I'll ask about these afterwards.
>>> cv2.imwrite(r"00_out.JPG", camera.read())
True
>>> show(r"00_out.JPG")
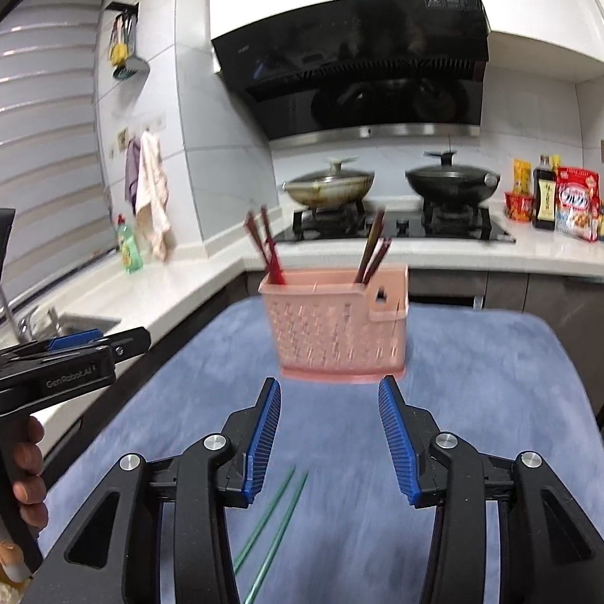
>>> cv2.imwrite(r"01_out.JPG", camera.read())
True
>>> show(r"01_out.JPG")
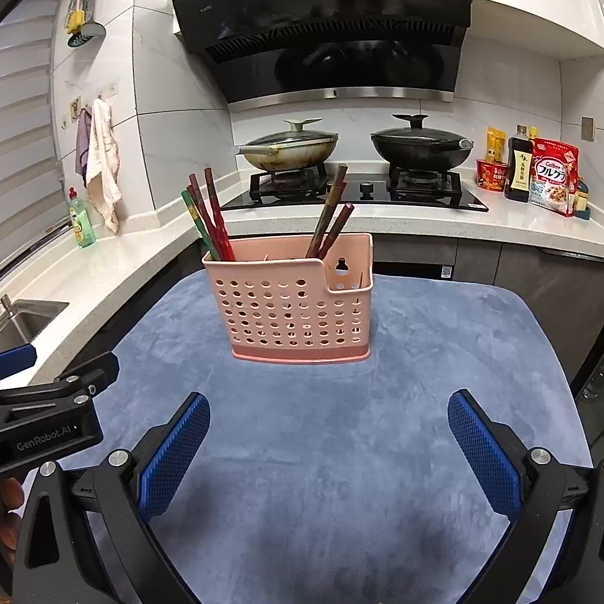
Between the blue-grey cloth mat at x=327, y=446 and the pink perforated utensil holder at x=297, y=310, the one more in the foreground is the blue-grey cloth mat.
